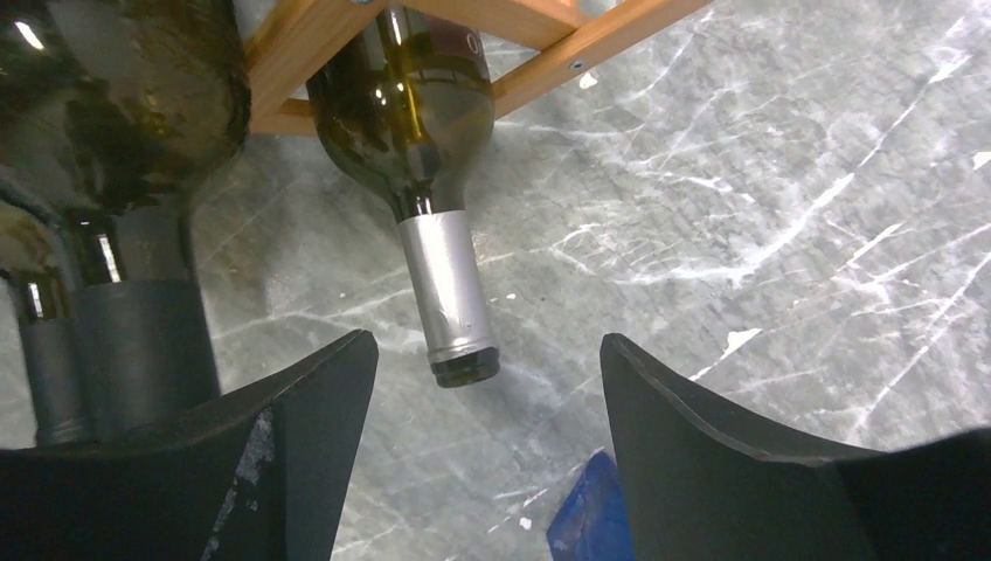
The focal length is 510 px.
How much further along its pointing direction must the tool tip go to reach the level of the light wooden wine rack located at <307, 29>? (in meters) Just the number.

0.066

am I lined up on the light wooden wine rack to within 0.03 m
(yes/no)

no

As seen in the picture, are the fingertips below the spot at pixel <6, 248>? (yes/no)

yes

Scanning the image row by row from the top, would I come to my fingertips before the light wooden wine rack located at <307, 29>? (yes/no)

no

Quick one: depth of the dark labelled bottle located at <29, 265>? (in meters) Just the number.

0.190

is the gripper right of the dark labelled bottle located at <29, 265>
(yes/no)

yes

